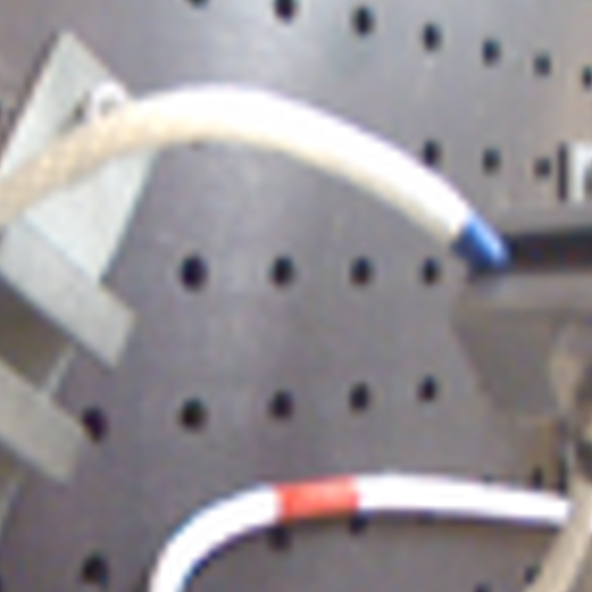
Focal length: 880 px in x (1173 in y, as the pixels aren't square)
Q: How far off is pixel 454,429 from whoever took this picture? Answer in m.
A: 0.249
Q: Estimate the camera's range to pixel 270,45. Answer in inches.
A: 8.2
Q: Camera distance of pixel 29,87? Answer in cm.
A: 17.3
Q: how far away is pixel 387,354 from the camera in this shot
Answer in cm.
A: 23.3
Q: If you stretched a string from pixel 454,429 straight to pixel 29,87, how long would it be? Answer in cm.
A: 14.0
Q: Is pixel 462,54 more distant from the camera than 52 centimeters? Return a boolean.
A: False
